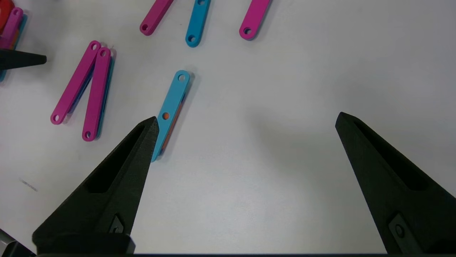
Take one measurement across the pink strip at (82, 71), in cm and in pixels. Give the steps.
Actual size: about 12.9 cm
Opposite edges: (54, 123), (98, 42)
Size in the image = sqrt((98 - 54)^2 + (123 - 42)^2) = 92 px
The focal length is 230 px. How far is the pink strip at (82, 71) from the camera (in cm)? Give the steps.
Distance = focal length * actual size / size in the image = 230 * 12.9 / 92 = 32.2 cm
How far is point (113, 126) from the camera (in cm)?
30.9
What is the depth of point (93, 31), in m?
0.339
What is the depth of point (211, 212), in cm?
26.4
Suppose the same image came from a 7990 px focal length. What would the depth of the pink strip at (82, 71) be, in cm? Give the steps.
Distance = focal length * actual size / size in the image = 7990 * 12.9 / 92 = 1120.3 cm
